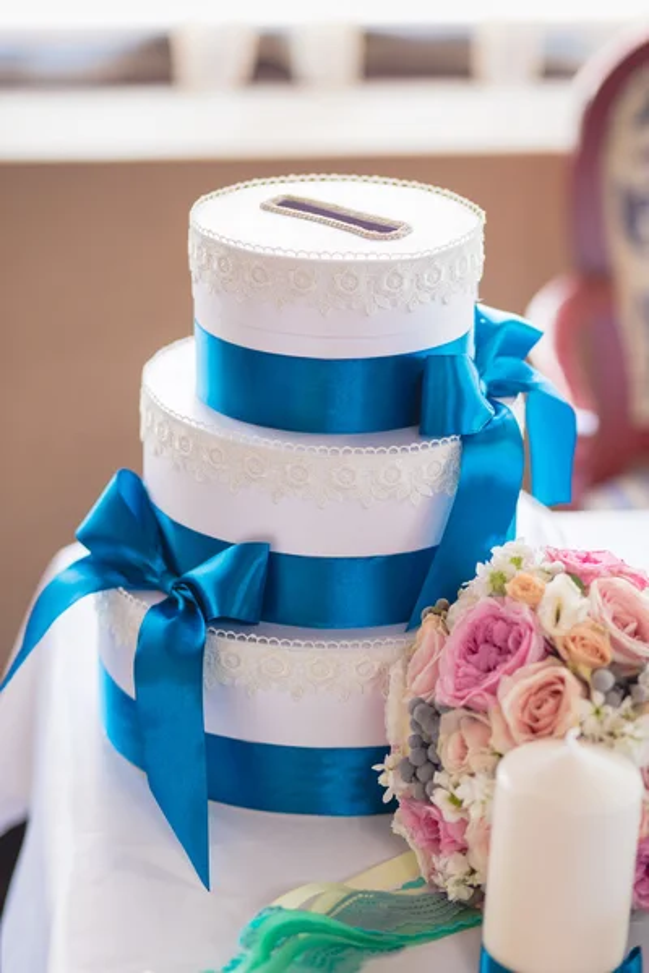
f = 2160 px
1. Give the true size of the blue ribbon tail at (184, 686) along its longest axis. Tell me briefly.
Roughly 24 cm.
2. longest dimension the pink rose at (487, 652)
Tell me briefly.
Around 9 cm long.
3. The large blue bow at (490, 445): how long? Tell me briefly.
Roughly 25 cm at its longest.
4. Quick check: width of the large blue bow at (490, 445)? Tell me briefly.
Probably around 11 cm.
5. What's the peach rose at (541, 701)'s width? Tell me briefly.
Roughly 6 cm.
